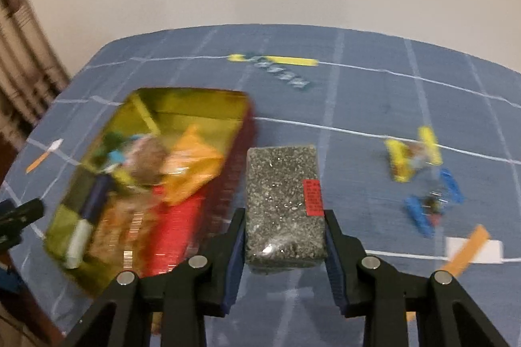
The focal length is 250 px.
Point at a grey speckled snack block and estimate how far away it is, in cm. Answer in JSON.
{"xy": [284, 201], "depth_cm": 10.7}
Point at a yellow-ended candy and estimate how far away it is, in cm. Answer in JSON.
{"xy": [410, 153], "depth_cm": 21.1}
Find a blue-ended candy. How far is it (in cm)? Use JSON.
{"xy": [431, 203], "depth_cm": 18.5}
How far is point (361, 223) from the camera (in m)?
0.199
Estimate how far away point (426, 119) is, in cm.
26.1
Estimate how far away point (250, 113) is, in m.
0.234
